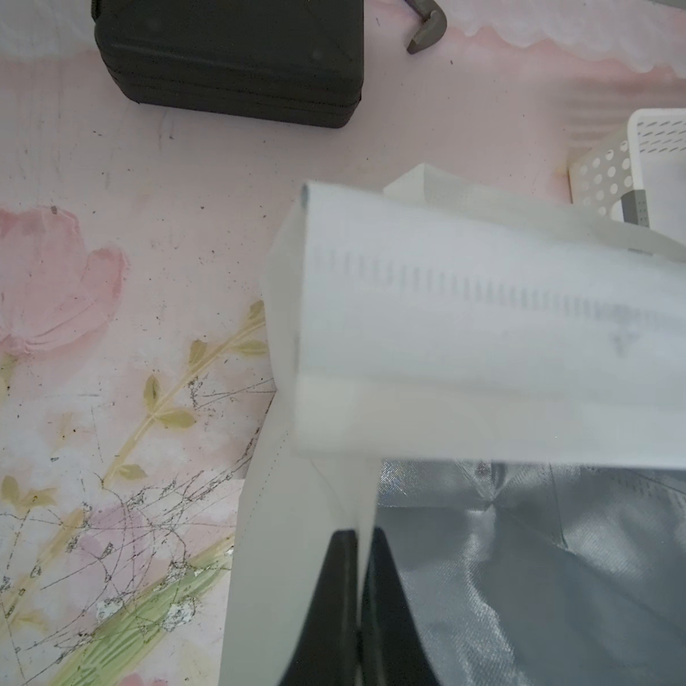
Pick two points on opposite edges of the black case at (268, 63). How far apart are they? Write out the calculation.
Actual span ~ 18.2 cm
Edge pixels: (104, 63), (362, 63)
Apparent span = 362 - 104 = 258 px
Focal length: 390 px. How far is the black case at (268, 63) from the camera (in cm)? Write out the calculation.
Distance = focal length * actual span / apparent span = 390 * 18.2 / 258 = 27.5 cm
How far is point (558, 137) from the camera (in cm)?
40.7
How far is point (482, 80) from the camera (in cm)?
39.0
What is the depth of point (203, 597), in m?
0.31
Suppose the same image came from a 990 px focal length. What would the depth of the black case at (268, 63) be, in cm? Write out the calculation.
Distance = focal length * actual span / apparent span = 990 * 18.2 / 258 = 69.8 cm
